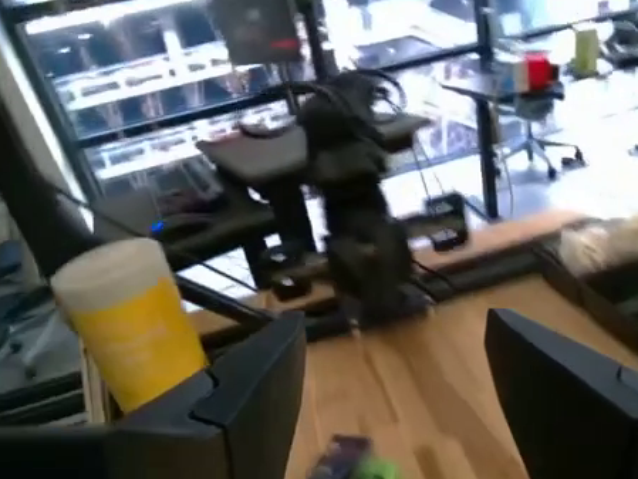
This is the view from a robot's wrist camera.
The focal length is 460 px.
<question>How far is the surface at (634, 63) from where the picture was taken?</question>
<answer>Looks like 2.157 m.</answer>
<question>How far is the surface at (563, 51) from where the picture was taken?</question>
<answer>Looks like 2.231 m.</answer>
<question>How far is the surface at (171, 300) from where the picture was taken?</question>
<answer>Looks like 0.495 m.</answer>
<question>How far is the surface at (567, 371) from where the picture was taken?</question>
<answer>Looks like 0.070 m.</answer>
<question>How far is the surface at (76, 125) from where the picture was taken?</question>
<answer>Looks like 3.360 m.</answer>
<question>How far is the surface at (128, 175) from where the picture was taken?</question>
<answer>Looks like 3.486 m.</answer>
